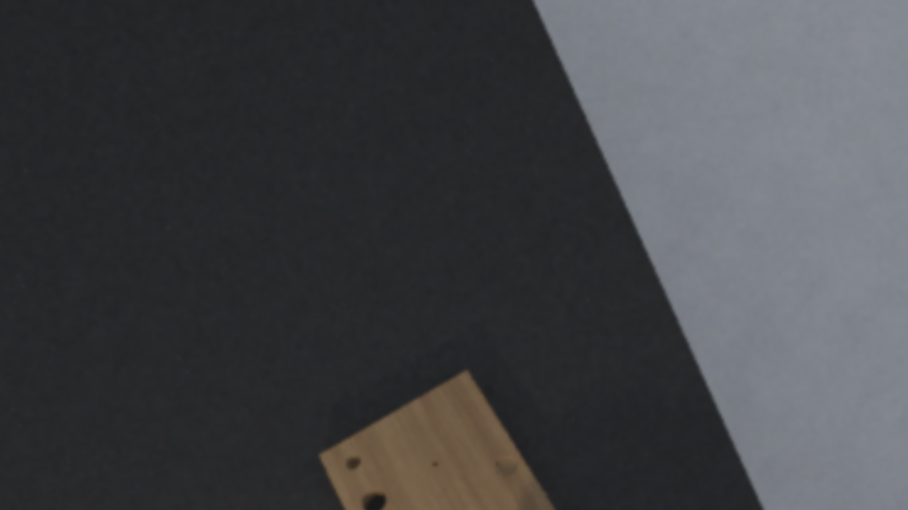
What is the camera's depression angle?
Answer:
54°
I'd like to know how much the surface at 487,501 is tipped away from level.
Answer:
0°
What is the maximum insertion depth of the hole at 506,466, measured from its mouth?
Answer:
0.3 centimeters
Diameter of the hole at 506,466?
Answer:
1.9 centimeters
